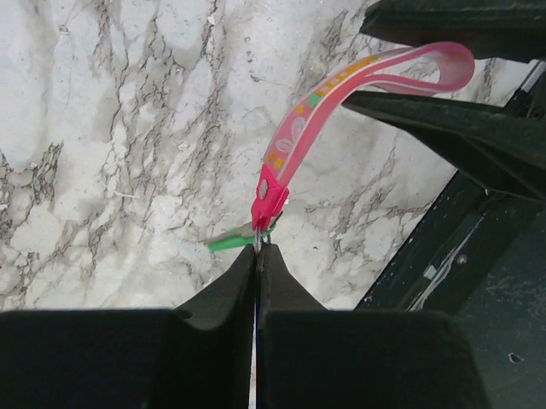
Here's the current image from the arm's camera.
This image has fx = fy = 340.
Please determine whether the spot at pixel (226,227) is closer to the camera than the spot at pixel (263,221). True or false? False.
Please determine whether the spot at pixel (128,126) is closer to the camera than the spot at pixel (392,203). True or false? True.
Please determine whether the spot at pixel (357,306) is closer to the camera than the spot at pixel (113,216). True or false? False.
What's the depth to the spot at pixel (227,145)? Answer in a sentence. The spot at pixel (227,145) lies at roughly 34.6 cm from the camera.
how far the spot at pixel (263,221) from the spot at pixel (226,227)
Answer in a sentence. The actual distance between the spot at pixel (263,221) and the spot at pixel (226,227) is close to 23.8 cm.
